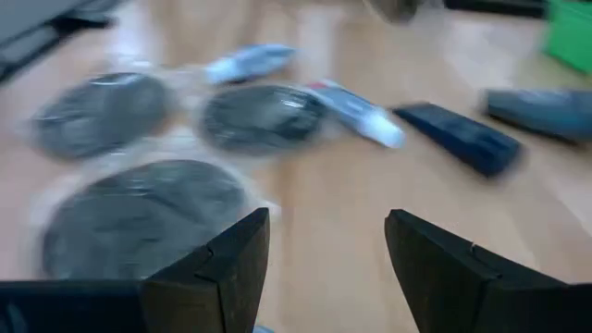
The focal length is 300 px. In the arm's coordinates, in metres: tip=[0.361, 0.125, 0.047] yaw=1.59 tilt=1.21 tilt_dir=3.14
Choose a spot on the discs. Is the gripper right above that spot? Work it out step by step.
Discs: pixel (139, 217)
Where the gripper would land: (311, 293)
Offset right in the picture ≈ -0.091 m
Offset up in the picture ≈ 0.032 m
Picture right, in the arm's axes = (cos(yaw), sin(yaw)) = (cos(1.59), sin(1.59)) = (-0.019, 1.000)
Picture up, in the arm's axes = (-sin(yaw), cos(yaw)) = (-1.000, -0.019)
Move = offset right × picture right + offset up × picture up = -0.091 × (-0.019, 1.000) + 0.032 × (-1.000, -0.019) = (-0.030, -0.092) m
Goal = tip + move = (0.361, 0.125) + (-0.030, -0.092) = (0.331, 0.033) m
Distance to move = √((-0.030)² + (-0.092)²) = 0.097 m
Lined up (within 0.02 m)? 0.097 ≥ 0.02, so no
